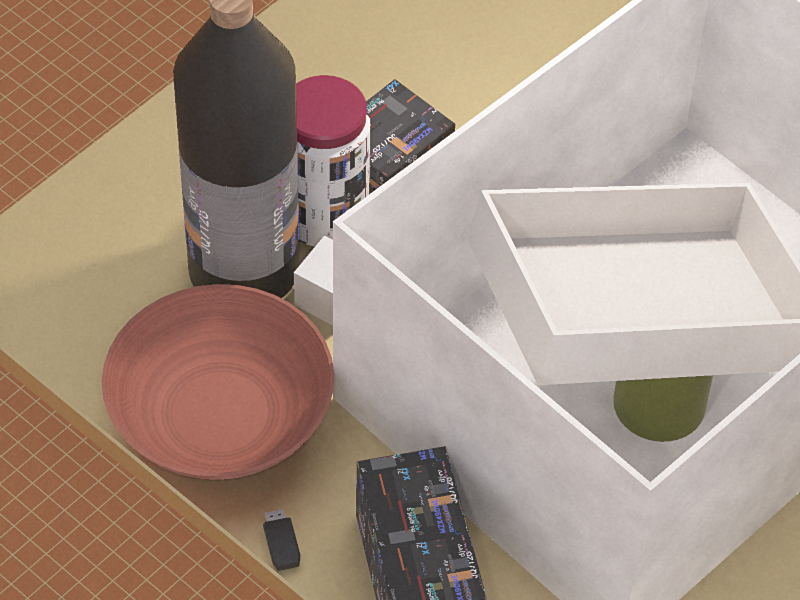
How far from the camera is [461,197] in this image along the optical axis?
73.62 inches

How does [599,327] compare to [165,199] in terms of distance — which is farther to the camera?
[165,199]

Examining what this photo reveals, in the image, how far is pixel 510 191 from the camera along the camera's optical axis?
6.026 ft

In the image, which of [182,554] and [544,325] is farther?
[182,554]

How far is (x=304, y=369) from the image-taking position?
192.1 cm

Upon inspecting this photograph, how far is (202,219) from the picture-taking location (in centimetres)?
190.1

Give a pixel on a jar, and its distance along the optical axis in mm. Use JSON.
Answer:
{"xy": [330, 153], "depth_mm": 1921}

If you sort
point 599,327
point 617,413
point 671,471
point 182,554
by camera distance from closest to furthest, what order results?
point 671,471
point 599,327
point 617,413
point 182,554

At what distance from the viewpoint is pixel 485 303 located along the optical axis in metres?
1.986

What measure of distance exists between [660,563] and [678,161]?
44.3 cm

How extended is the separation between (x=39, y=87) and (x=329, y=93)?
128.0 cm

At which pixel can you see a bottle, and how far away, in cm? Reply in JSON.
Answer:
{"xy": [238, 152], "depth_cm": 182.3}

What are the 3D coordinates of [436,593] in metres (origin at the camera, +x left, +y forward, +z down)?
(-0.025, 1.750, 0.203)

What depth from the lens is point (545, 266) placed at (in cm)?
184.9

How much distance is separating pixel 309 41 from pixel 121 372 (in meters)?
0.390

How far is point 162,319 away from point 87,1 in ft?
4.522

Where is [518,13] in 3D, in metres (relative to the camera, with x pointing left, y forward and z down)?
(-0.102, 2.172, -0.246)

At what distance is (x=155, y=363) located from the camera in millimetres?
1930

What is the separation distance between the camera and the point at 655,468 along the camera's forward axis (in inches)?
74.79
